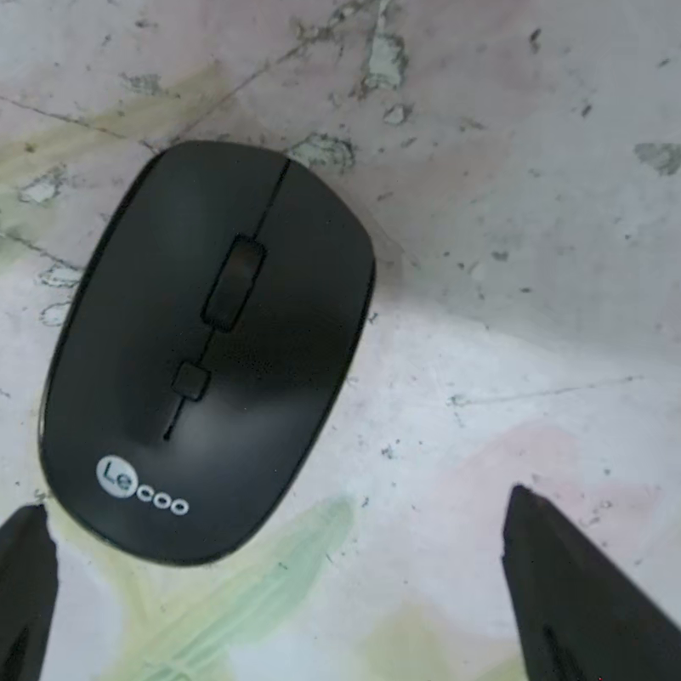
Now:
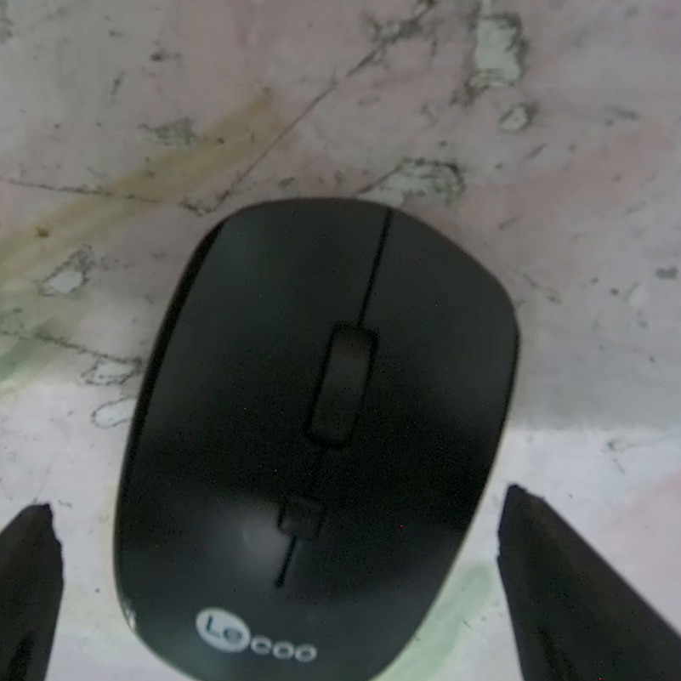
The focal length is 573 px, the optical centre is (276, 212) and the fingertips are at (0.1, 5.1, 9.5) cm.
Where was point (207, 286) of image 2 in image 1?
[143, 201]
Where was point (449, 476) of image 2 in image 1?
[307, 367]
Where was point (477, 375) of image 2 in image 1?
[339, 298]
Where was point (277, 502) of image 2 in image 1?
[172, 370]
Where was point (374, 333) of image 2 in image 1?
[264, 247]
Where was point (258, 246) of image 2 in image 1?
[186, 172]
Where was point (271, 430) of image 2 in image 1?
[176, 312]
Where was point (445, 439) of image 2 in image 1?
[308, 339]
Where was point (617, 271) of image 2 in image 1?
[463, 249]
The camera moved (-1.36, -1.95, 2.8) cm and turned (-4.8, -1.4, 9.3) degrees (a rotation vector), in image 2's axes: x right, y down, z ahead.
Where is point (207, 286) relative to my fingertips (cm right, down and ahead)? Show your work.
Same point in image 1: (143, 201)
Lens distortion: small
Corrected for the turn = (143, 201) rotated by (4.8, 1.4, -9.3) degrees = (153, 174)
Shift in y = 174 − 286 = -112 px
Pixels from centre = 174 − 212 = -38 px
Depth = (focal length × move down − pixels from centre × move ahead) ÷ shift = (573 × (-1.95) − (-38) × 2.8) ÷ (-112) = (-1117.35 − (-106.4)) ÷ (-112) = -1010.95 ÷ (-112) = 9.0 cm
Right of the camera = (x − centre x) × depth ÷ focal length = (207 − 276) × 9.0 ÷ 573 = -1.1 cm
Down from the camera = (y − centre y) × depth ÷ focal length = (286 − 212) × 9.0 ÷ 573 = 1.2 cm
Offset = (right, down, depth) − fingertips = (-1.1, 1.2, 9.0) − (0.1, 5.1, 9.5) = (-1.2, -3.9, -0.5) cm
Between the fingers? no
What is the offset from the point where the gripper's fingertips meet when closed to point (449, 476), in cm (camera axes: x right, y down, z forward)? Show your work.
Same point in image 1: (307, 367)
Lens distortion: small
Corrected for the turn = (307, 367) rotated by (4.8, 1.4, -9.3) degrees = (341, 309)
Shift in y = 309 − 476 = -167 px
Pixels from centre = 309 − 212 = 97 px
Depth = (focal length × move down − pixels from centre × move ahead) ÷ shift = (573 × (-1.95) − 97 × 2.8) ÷ (-167) = (-1117.35 − 271.6) ÷ (-167) = -1388.95 ÷ (-167) = 8.3 cm
Right of the camera ≈ 2.5 cm
Down from the camera ≈ 3.6 cm
Offset = (right, down, depth) − fingertips = (2.5, 3.6, 8.3) − (0.1, 5.1, 9.5) = (2.4, -1.5, -1.2) cm
Between the fingers? no
